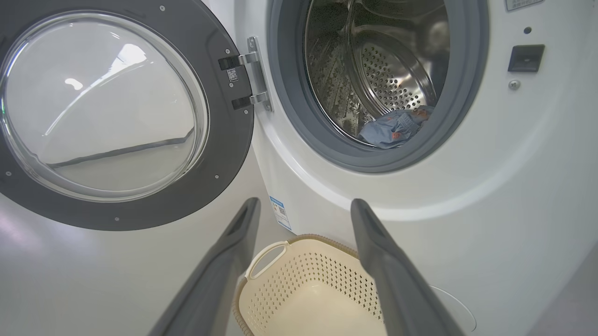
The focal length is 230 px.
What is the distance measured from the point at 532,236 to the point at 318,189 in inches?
13.06

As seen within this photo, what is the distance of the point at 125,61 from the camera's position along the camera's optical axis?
0.34 m

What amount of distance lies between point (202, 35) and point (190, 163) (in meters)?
0.23

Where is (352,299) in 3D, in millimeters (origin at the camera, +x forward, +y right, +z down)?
(508, 126, 254)

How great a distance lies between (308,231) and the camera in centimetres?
61.5

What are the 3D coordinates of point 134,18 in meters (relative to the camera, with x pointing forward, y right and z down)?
(0.335, -0.243, -0.253)

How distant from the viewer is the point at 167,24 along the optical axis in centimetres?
35.7

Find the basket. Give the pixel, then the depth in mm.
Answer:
(299,275), 552 mm

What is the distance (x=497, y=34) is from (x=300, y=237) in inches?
17.48

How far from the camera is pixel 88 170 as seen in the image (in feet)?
1.23

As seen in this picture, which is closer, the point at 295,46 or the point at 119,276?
the point at 295,46

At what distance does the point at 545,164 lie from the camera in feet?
0.64

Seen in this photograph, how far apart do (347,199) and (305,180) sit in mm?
104

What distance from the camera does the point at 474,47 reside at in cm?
20.6

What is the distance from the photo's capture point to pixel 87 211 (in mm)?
411

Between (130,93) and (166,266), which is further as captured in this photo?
(166,266)

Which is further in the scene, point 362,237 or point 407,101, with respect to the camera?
point 407,101

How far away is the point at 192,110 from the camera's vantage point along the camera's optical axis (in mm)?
414
